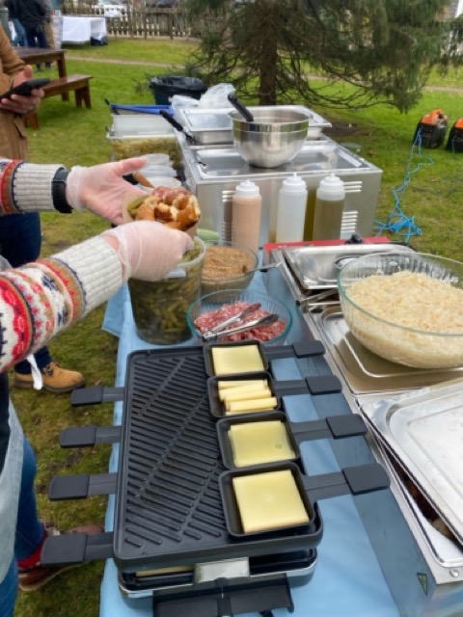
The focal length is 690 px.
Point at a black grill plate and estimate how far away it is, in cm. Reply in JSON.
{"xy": [175, 469], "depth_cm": 95.5}
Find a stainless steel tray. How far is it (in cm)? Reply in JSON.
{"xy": [222, 122], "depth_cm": 197.1}
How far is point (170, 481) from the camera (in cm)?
94.1
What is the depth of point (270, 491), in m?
0.919
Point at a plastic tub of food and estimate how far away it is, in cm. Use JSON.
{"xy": [168, 300], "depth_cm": 131.0}
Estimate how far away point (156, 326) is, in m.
1.345
